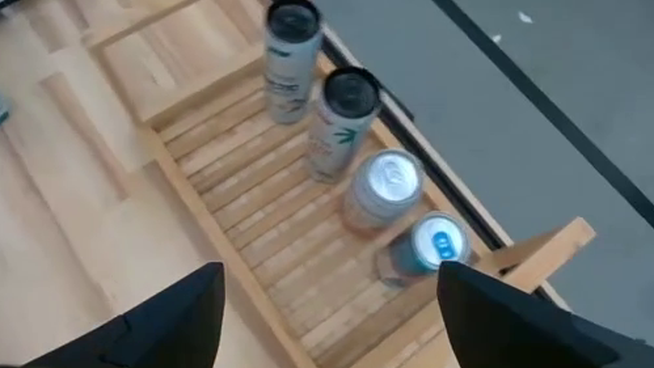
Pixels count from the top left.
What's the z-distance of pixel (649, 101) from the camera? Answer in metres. 1.69
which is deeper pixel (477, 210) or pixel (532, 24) pixel (532, 24)
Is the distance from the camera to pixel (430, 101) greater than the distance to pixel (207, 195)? Yep.
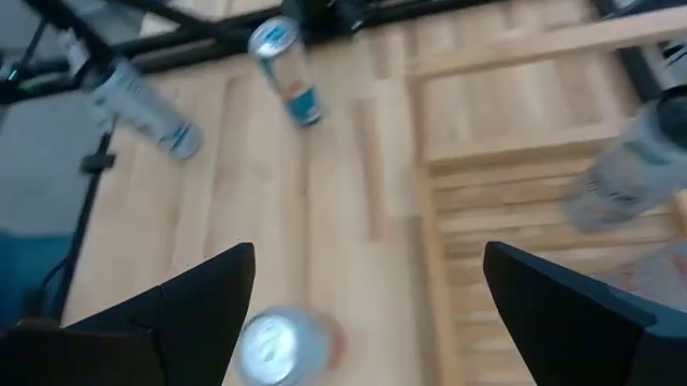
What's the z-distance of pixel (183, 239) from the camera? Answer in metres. 0.46
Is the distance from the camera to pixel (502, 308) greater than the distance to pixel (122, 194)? Nope.
